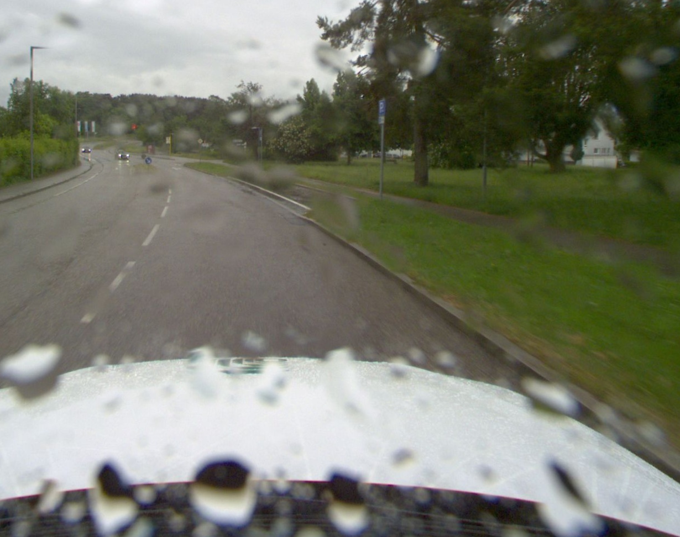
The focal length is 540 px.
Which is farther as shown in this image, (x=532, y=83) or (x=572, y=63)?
(x=572, y=63)

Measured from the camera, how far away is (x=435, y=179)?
1183 inches

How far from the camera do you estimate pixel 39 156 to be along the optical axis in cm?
3197

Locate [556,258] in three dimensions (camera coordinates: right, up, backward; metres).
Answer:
(2.70, 0.19, -7.68)

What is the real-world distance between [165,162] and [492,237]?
3917 cm

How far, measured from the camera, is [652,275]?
686 centimetres

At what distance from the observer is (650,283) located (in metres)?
6.37

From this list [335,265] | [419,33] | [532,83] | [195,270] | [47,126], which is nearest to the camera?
[195,270]

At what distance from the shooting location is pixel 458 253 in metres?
8.28

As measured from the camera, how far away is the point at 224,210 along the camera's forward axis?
14.9m

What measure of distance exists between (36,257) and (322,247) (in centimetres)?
458

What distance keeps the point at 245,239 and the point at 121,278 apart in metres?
3.43

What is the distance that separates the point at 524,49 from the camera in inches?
451

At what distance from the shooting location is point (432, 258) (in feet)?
25.6

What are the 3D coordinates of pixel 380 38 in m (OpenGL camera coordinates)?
(1.74, 9.65, -22.40)

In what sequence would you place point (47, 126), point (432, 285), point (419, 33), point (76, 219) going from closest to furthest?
1. point (432, 285)
2. point (76, 219)
3. point (419, 33)
4. point (47, 126)

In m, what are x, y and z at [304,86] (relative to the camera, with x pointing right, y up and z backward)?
(-4.03, 20.28, -59.07)

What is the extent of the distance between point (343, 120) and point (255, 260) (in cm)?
4238

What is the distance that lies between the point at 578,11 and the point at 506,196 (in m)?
8.59

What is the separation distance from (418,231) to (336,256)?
2194 millimetres

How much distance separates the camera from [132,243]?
9011 mm

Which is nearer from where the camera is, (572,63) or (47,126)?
(572,63)
